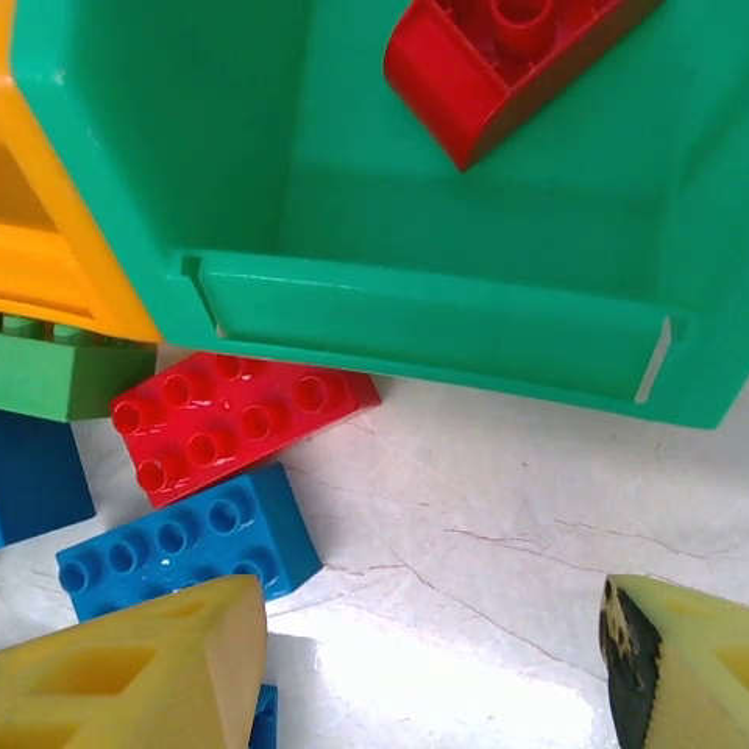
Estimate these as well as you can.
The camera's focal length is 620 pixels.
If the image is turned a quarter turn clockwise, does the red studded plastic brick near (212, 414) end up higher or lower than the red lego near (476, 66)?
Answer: Higher
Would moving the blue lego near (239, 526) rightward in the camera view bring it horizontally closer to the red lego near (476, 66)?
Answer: Yes
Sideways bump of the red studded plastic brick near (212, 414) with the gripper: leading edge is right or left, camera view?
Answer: Left
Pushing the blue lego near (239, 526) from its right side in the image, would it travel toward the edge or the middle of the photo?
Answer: The edge
